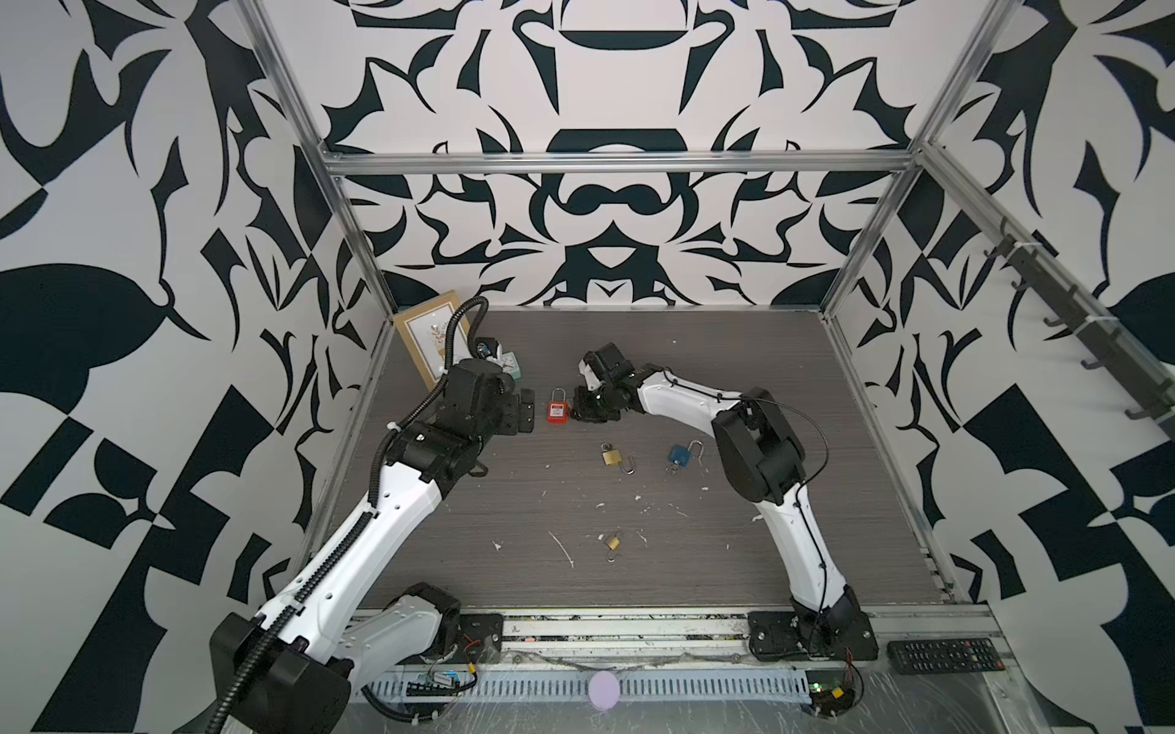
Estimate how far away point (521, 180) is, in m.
1.00
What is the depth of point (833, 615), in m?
0.65
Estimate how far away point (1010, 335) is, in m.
0.75
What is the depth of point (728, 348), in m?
1.21
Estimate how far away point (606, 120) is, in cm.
90.8
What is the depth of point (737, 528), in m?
0.88
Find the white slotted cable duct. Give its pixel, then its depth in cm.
(491, 686), 71.7 cm
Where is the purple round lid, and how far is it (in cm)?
(604, 690), 63.7 cm
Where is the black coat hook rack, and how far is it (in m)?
(1117, 352), 0.564 m
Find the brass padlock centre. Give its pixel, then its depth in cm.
(611, 458), 96.2 cm
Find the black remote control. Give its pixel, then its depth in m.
(972, 654), 0.733 m
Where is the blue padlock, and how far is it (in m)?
(680, 454), 0.964 m
